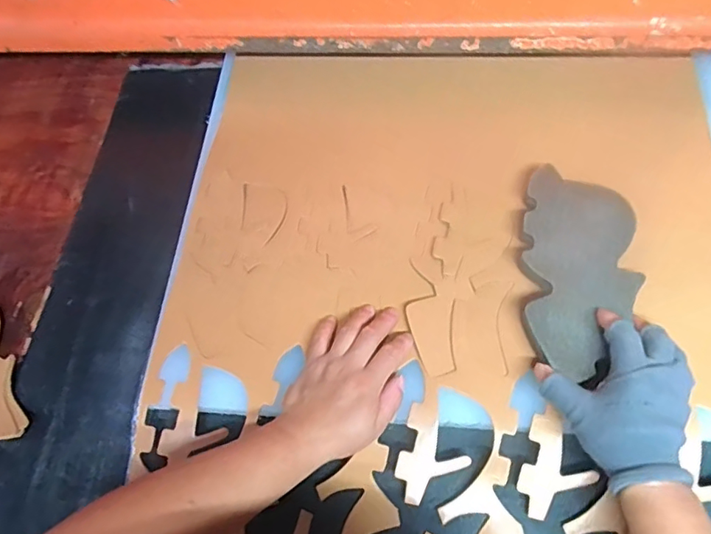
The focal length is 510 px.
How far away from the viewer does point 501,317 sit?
47.0cm

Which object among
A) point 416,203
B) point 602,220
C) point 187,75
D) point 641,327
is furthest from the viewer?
point 187,75

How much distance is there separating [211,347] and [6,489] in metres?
0.230

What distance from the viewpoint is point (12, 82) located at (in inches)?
28.03

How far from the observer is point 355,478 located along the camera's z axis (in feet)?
1.453

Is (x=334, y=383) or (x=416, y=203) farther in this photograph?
(x=416, y=203)

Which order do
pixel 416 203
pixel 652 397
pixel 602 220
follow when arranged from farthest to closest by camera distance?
pixel 416 203 > pixel 602 220 > pixel 652 397

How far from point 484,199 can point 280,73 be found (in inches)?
12.53

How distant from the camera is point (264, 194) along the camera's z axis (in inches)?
22.01

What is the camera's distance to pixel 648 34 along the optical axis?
20.47 inches

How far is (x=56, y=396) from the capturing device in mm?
512

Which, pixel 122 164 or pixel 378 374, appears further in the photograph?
pixel 122 164

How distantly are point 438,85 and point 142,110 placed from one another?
0.388m

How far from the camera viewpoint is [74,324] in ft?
1.777

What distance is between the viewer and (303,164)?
579mm

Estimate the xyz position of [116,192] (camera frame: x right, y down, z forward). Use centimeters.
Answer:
(-28.9, -9.0, 61.5)

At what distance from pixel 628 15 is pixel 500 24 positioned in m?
0.125

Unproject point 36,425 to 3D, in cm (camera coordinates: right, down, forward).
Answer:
(-31.4, 15.6, 50.2)

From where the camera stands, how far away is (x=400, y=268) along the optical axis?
50.2 centimetres

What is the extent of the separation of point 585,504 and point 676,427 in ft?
0.321

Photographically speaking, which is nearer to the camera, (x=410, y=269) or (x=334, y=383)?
(x=334, y=383)

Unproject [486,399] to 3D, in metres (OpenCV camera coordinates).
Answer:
(0.114, 0.114, 0.441)

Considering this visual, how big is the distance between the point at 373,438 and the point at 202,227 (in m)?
0.285
